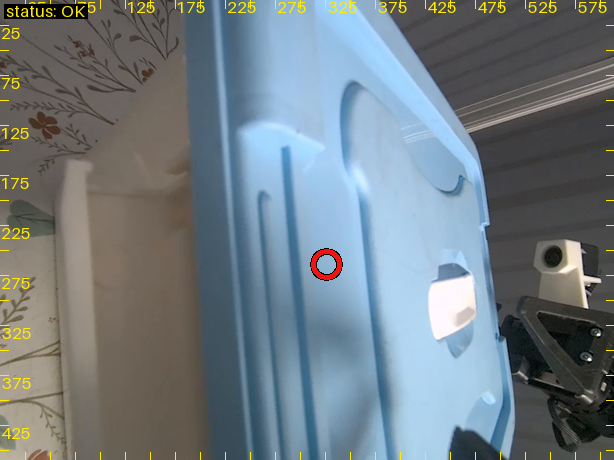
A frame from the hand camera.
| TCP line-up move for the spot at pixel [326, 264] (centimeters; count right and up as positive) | (1, 5) |
